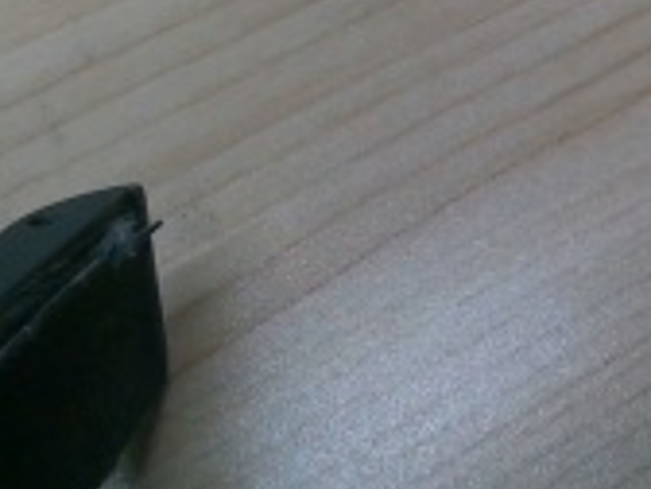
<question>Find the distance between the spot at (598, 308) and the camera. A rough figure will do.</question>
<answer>5 inches.</answer>
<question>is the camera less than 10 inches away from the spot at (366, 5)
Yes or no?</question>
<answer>Yes.</answer>
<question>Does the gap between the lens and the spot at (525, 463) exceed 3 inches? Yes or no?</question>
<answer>Yes.</answer>
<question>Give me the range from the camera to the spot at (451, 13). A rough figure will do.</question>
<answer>6 inches.</answer>
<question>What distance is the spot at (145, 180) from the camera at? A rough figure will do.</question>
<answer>6 inches.</answer>
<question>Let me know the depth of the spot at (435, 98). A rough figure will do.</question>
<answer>5 inches.</answer>
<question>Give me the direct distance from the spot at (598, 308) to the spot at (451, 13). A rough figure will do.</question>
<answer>2 inches.</answer>
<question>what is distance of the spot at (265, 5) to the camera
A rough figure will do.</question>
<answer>6 inches.</answer>
